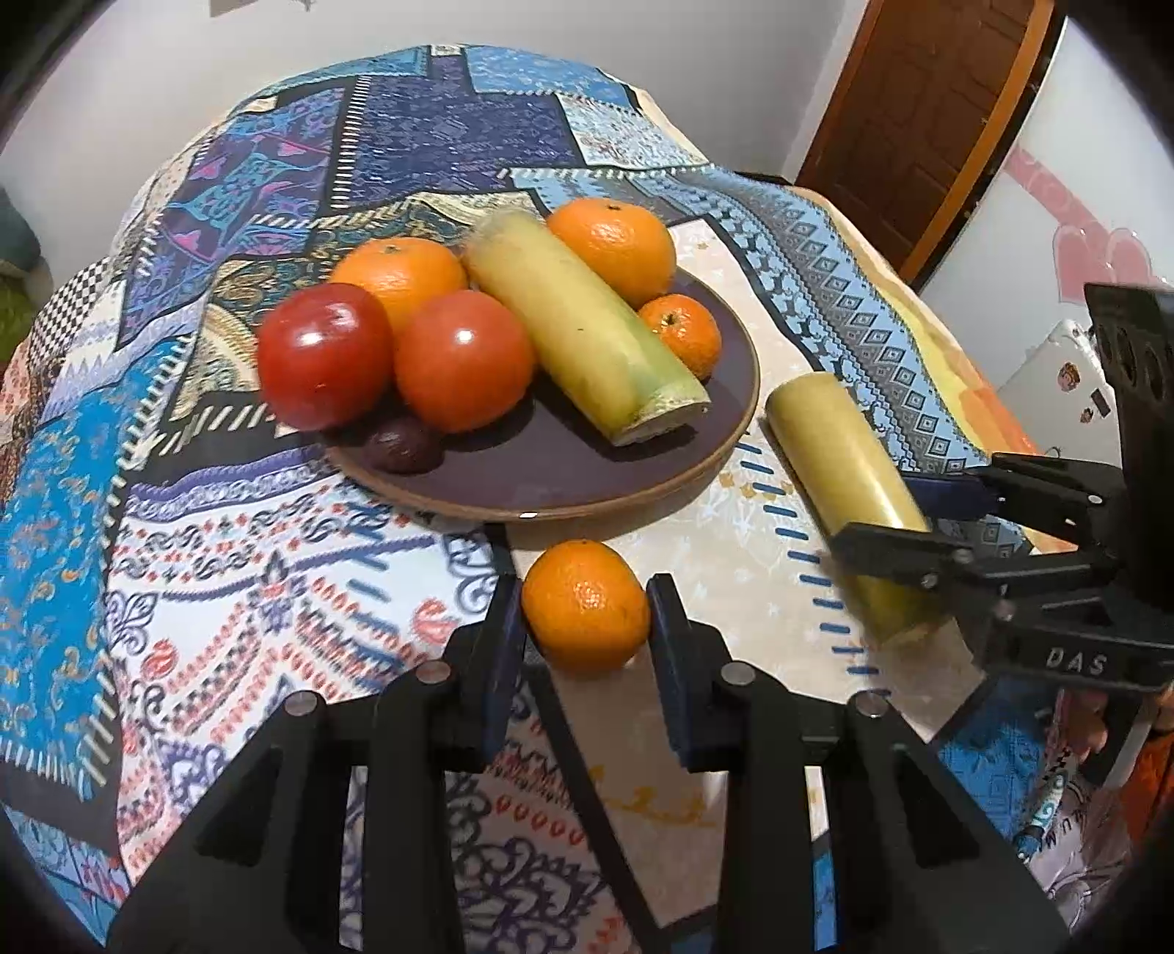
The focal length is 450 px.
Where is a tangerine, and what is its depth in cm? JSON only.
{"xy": [585, 606], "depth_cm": 9.8}
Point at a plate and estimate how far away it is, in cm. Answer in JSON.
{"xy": [723, 448], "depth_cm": 14.5}
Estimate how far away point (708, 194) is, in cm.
26.7
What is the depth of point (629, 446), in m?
0.16
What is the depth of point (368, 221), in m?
0.25
